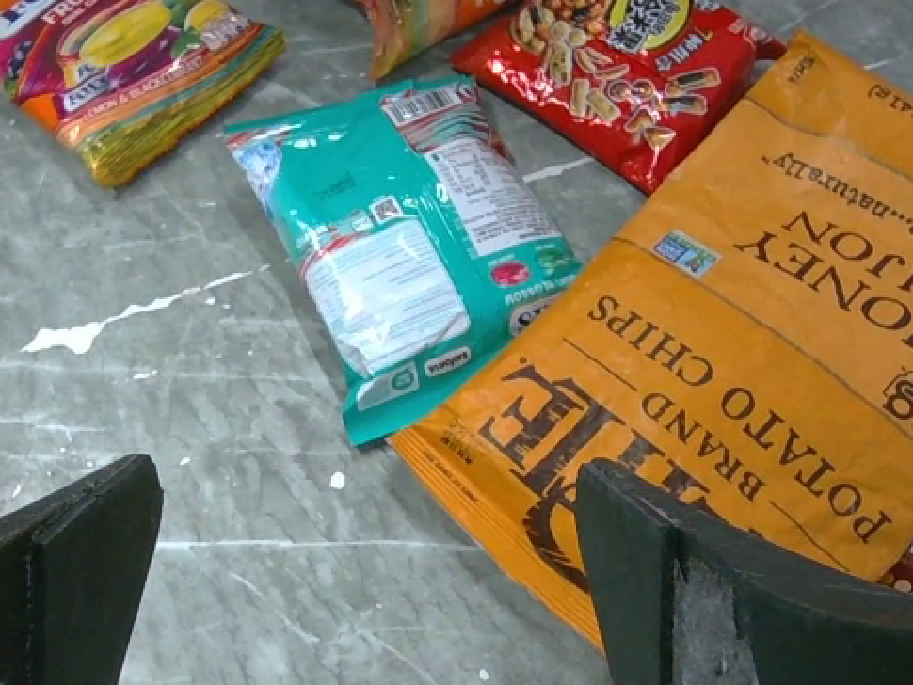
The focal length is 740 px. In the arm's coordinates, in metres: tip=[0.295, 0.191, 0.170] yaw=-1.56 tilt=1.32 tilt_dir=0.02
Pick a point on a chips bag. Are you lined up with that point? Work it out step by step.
Chips bag: at (620, 57)
Spot straight below the gripper: (403, 597)
Gap right in the image: about 0.113 m
Gap up in the image: about 0.264 m
Image right, in the arm's axes = (cos(yaw), sin(yaw)) = (cos(-1.56), sin(-1.56)) = (0.011, -1.000)
Image up, in the arm's axes = (-sin(yaw), cos(yaw)) = (1.000, 0.011)
Move = gap right * image right + gap up * image up = 0.113 * (0.011, -1.000) + 0.264 * (1.000, 0.011) = (0.265, -0.110) m
Target = tip + move = (0.295, 0.191) + (0.265, -0.110) = (0.560, 0.081) m
Distance to move = sqrt(0.265^2 + (-0.110)^2) = 0.287 m
Lined up (within 0.02 m)? 0.287 >= 0.02, so no
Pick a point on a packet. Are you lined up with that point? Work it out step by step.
Packet: at (424, 251)
Spot straight below the gripper: (403, 597)
Gap right in the image: about 0.011 m
Gap up in the image: about 0.144 m
Image right, in the arm's axes = (cos(yaw), sin(yaw)) = (cos(-1.56), sin(-1.56)) = (0.011, -1.000)
Image up, in the arm's axes = (-sin(yaw), cos(yaw)) = (1.000, 0.011)
Move = gap right * image right + gap up * image up = 0.011 * (0.011, -1.000) + 0.144 * (1.000, 0.011) = (0.144, -0.009) m
Target = tip + move = (0.295, 0.191) + (0.144, -0.009) = (0.439, 0.182) m
Distance to move = sqrt(0.144^2 + (-0.009)^2) = 0.144 m
Lined up (within 0.02 m)? 0.144 >= 0.02, so no
